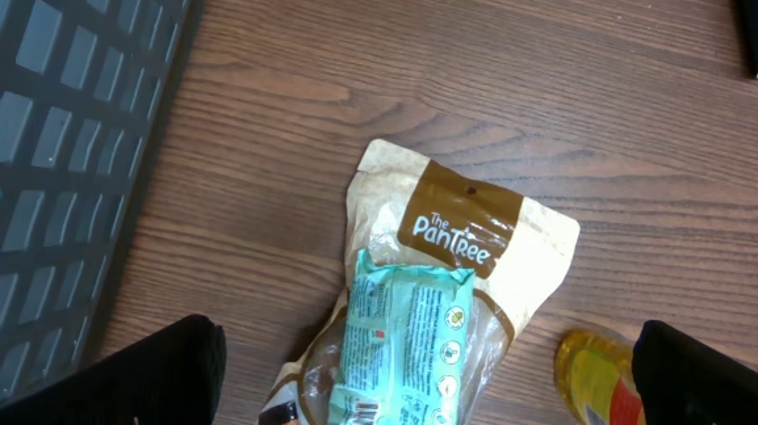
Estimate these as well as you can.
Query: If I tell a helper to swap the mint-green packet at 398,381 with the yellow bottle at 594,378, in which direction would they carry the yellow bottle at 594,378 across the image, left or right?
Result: left
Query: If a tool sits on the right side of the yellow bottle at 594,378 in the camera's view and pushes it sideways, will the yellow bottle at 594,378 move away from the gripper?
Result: no
